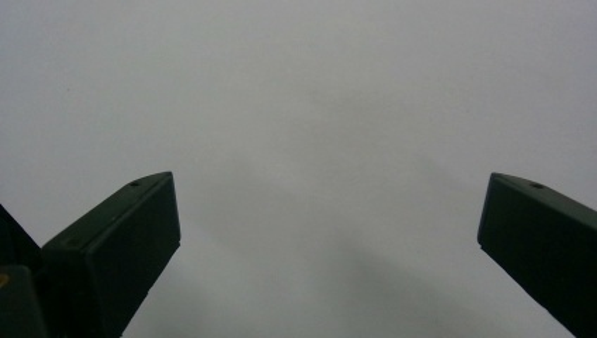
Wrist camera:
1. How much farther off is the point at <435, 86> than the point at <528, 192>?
about 116 millimeters
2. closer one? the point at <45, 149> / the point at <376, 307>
the point at <376, 307>
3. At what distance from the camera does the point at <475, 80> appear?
about 190 millimeters
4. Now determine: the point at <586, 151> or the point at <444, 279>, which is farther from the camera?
the point at <586, 151>
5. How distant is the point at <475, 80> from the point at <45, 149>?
about 276 millimeters
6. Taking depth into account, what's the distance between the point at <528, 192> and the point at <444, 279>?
about 81 millimeters
